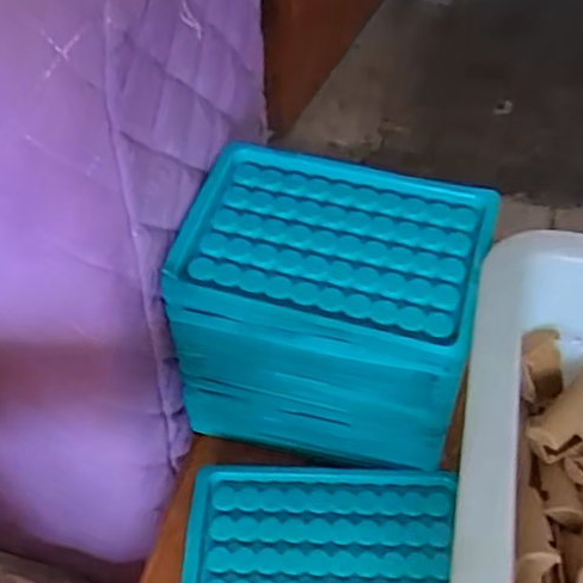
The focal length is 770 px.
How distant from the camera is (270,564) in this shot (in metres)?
0.342

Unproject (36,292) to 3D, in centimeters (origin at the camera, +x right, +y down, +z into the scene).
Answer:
(-10.5, 0.1, 31.7)

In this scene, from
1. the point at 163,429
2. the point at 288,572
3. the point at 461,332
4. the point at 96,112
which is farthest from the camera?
the point at 163,429

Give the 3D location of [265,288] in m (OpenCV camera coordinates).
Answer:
(-0.011, -0.001, 0.327)

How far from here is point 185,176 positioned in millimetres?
350

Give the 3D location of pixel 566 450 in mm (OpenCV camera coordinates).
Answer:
(124, 72, 339)

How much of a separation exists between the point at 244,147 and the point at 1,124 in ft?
0.428

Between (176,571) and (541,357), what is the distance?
198mm

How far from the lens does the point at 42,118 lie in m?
0.269

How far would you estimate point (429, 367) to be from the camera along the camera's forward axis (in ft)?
1.019

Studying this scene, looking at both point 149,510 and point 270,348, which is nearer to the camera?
point 270,348

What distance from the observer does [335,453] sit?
1.243 ft

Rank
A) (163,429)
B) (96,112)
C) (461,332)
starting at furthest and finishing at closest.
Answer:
(163,429) > (461,332) > (96,112)

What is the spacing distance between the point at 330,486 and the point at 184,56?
205 millimetres

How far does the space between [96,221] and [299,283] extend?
0.087 metres

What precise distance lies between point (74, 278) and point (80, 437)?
0.098 m

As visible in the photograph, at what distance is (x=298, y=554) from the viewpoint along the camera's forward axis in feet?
1.133

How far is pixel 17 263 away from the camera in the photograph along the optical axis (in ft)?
1.009

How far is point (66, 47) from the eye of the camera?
261mm

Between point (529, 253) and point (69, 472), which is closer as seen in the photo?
point (529, 253)

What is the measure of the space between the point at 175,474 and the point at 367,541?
0.125 meters

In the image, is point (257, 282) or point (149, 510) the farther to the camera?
point (149, 510)

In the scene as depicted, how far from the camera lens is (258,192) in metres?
0.362
